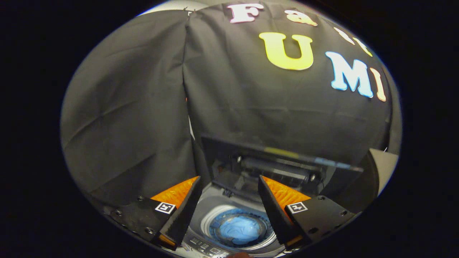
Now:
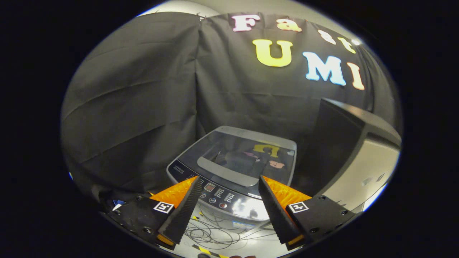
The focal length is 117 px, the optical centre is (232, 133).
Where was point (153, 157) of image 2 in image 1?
[150, 190]
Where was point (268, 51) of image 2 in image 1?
[281, 47]
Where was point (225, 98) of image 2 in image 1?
[227, 114]
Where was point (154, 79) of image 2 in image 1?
[131, 99]
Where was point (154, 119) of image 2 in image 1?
[141, 150]
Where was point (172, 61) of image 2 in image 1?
[154, 70]
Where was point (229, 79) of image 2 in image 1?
[231, 89]
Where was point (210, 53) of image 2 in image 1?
[203, 55]
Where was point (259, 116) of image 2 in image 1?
[272, 136]
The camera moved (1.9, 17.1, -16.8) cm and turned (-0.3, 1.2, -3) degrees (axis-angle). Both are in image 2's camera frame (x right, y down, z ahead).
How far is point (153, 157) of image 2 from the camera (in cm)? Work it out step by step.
Same point in image 1: (150, 190)
Lens distortion: too large to triangulate
Depth ≈ 64.6 cm
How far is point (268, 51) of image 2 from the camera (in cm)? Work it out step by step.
Same point in image 1: (281, 47)
Lens distortion: too large to triangulate
Depth ≈ 61.3 cm
